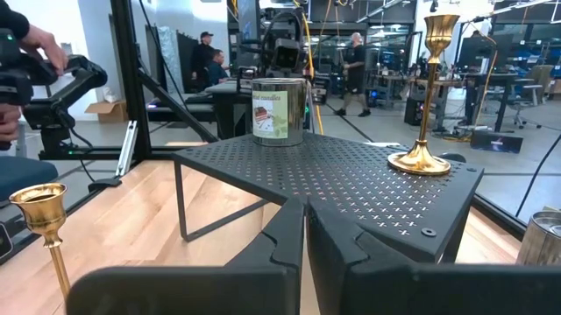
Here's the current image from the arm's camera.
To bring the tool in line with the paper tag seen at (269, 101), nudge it left.
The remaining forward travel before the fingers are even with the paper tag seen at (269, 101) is 12 in.
